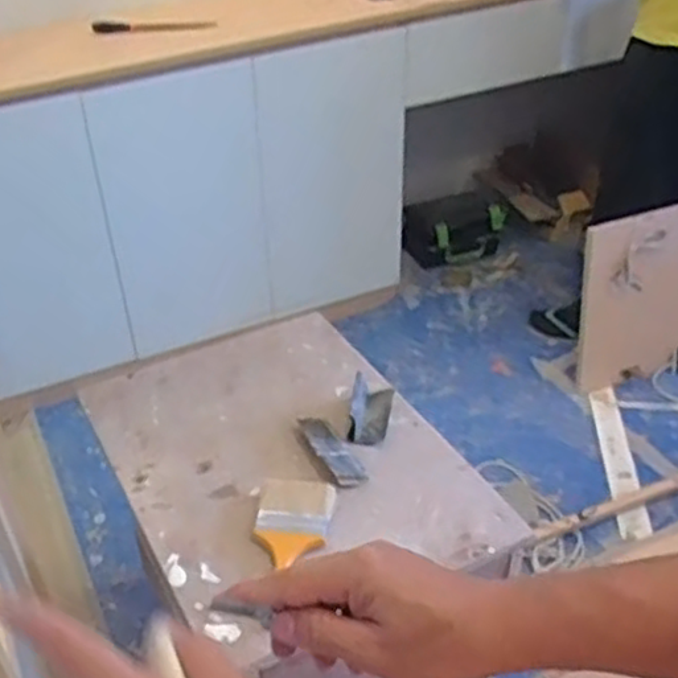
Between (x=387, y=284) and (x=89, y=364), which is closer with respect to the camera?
(x=89, y=364)

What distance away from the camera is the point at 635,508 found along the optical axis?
1903 millimetres

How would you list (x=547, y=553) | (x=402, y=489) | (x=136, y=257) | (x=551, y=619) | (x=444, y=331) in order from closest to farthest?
1. (x=551, y=619)
2. (x=402, y=489)
3. (x=547, y=553)
4. (x=136, y=257)
5. (x=444, y=331)

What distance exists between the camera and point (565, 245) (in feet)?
9.413

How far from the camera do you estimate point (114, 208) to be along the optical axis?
208.7 cm

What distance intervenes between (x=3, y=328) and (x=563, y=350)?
1.508m

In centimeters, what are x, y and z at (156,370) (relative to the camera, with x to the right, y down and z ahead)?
(-28.9, 5.0, 132.9)

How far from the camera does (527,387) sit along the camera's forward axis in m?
2.254

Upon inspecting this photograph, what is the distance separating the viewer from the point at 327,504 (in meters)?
1.090

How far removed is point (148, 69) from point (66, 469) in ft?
3.360

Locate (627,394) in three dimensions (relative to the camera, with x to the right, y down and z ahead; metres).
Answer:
(0.734, 0.146, 2.229)

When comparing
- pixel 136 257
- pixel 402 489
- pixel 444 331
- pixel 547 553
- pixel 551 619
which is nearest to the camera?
pixel 551 619

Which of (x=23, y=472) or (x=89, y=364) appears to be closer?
(x=23, y=472)

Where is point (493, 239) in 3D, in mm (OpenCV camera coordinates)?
(483, -307, 2761)

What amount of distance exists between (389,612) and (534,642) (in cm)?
7.1

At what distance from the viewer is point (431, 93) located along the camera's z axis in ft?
8.726

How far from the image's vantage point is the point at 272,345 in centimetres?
139.9

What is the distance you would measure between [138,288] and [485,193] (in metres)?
1.234

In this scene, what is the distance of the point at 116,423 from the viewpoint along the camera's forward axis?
1.249m

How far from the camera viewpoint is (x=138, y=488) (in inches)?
44.75

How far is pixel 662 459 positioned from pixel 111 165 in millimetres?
1484

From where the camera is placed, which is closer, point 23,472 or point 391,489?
point 391,489

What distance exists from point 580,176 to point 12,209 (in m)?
1.751
